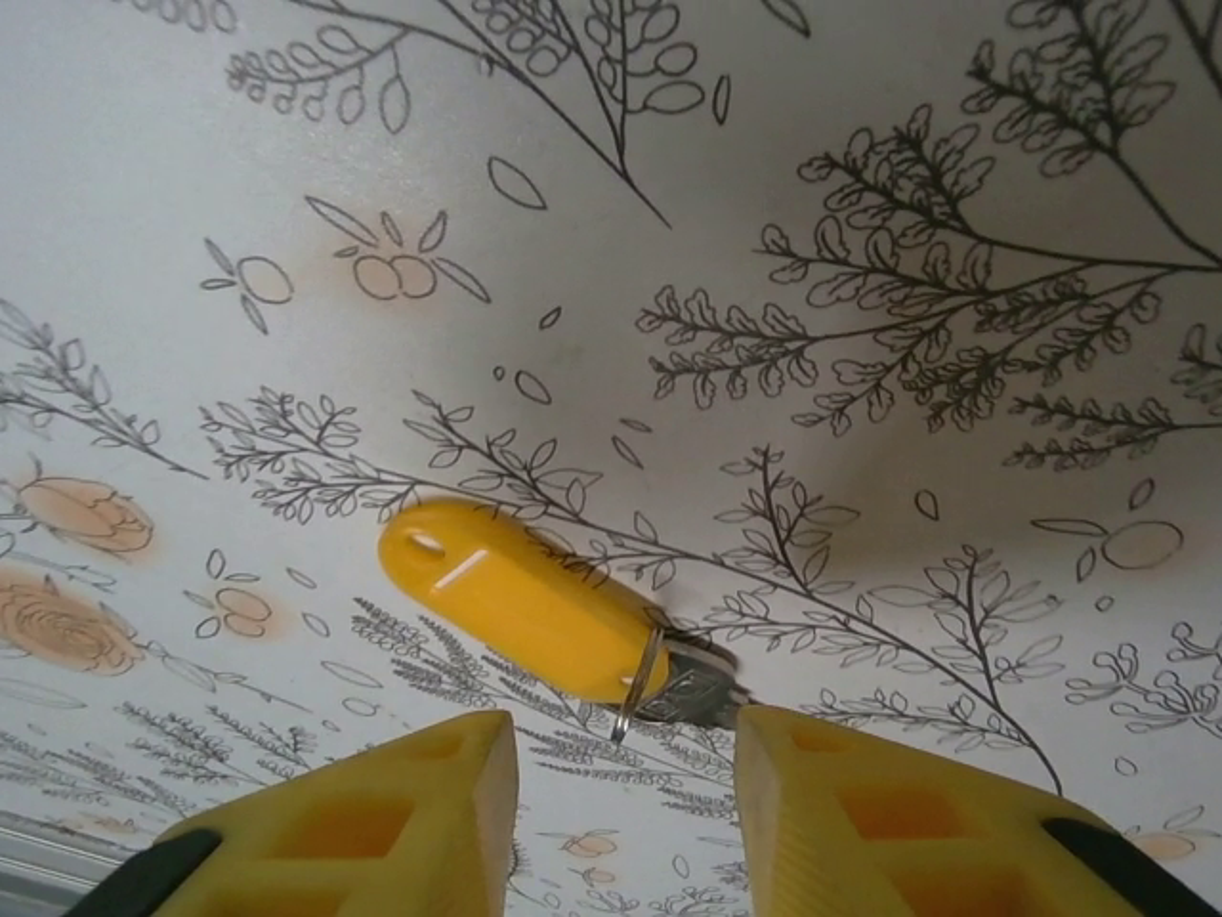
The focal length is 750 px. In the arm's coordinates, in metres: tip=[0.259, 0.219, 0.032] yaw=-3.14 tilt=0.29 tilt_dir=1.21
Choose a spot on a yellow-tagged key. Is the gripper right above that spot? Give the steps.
Yellow-tagged key: at (468, 564)
Where the gripper would land: (637, 614)
Offset right in the picture ≈ -0.024 m
Offset up in the picture ≈ 0.009 m
Picture right, in the arm's axes = (cos(yaw), sin(yaw)) = (cos(-3.14), sin(-3.14)) = (-1.000, -0.002)
Picture up, in the arm's axes = (-sin(yaw), cos(yaw)) = (0.002, -1.000)
Move = offset right * picture right + offset up * picture up = -0.024 * (-1.000, -0.002) + 0.009 * (0.002, -1.000) = (0.024, -0.009) m
Target = tip + move = (0.259, 0.219) + (0.024, -0.009) = (0.283, 0.210) m
Distance to move = sqrt(0.024^2 + (-0.009)^2) = 0.026 m
Lined up (within 0.02 m)? 0.026 >= 0.02, so no
